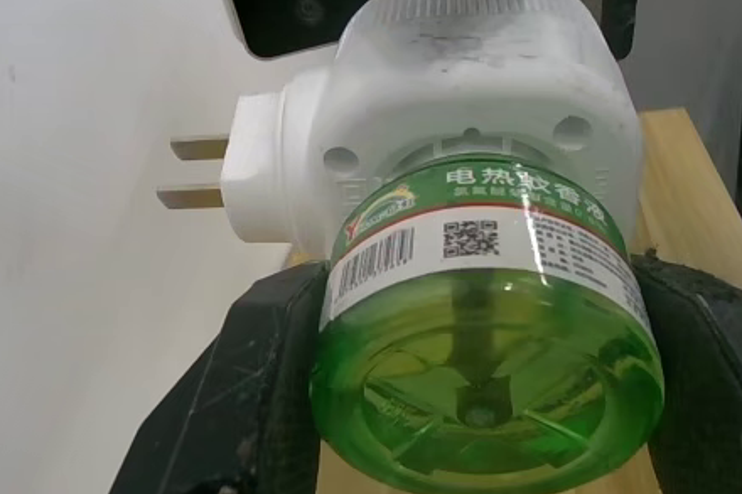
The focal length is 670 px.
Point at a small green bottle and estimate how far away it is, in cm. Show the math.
Position in the image: (489, 365)
Edges: (321, 327), (648, 327)
Size in pixels = 648 - 321 = 327 px
Actual size ≈ 3.9 cm
Depth = focal length * actual size / size in pixels = 670 * 3.9 / 327 = 8.0 cm
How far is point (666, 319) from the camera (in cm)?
8.3
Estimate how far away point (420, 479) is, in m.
0.090
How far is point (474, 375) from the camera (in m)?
0.081
